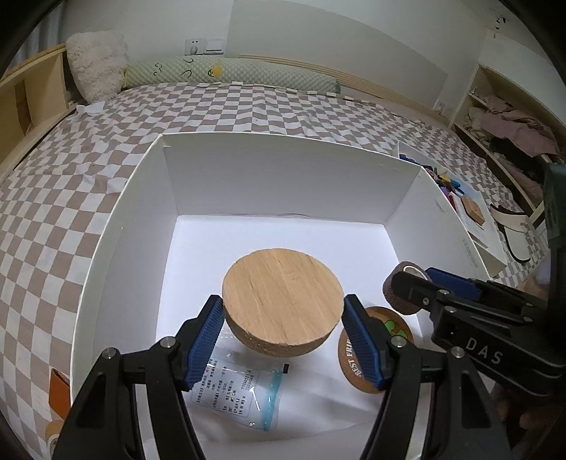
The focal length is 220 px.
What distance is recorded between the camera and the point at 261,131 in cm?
40.8

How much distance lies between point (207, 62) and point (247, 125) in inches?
19.67

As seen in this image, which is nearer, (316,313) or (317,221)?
(316,313)

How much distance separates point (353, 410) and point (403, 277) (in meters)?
0.14

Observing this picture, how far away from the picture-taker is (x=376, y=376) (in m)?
0.06

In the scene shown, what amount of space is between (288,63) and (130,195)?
0.95 metres

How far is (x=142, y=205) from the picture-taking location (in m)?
0.15

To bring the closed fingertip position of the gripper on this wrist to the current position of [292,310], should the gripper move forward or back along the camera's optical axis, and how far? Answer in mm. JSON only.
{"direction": "back", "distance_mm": 27}

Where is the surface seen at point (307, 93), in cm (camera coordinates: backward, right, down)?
(-64.9, 9.5, -54.0)

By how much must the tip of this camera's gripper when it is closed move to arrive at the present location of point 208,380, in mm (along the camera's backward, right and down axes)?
(-18, -61, 80)

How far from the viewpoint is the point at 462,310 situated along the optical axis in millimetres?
75

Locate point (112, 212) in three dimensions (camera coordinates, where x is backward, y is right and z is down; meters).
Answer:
(-0.108, -0.108, -0.019)

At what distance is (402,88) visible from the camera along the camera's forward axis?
2.618 ft

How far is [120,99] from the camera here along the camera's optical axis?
455mm

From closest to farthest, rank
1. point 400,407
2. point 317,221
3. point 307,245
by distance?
1. point 400,407
2. point 307,245
3. point 317,221

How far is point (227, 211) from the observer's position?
26.1cm

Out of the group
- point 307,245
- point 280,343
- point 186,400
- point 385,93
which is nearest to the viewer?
point 280,343

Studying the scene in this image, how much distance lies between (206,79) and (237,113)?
0.35 meters

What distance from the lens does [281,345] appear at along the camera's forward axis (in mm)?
89

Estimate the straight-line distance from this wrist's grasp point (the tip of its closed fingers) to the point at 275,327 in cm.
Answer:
3.6

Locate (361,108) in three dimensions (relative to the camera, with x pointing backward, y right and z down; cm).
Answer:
(-68.0, 30.8, -51.9)

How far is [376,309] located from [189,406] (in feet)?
0.70

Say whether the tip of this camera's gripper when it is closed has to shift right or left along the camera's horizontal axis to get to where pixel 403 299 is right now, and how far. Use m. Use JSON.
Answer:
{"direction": "right", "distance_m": 0.088}

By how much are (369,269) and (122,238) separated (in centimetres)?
26.0

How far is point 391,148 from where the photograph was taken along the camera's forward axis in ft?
1.65

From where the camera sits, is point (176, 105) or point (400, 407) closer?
point (400, 407)

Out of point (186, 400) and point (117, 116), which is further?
point (117, 116)
